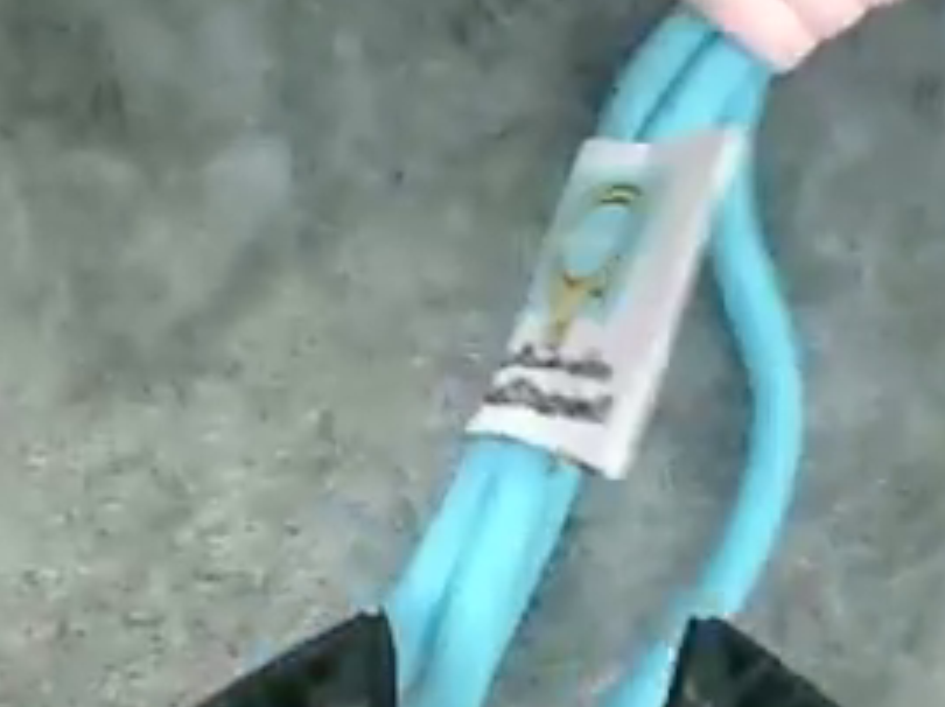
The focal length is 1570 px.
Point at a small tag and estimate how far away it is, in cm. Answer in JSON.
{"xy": [575, 386], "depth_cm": 14.5}
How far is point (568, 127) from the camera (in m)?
0.154
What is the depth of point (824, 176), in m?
0.159
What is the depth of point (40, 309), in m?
0.157
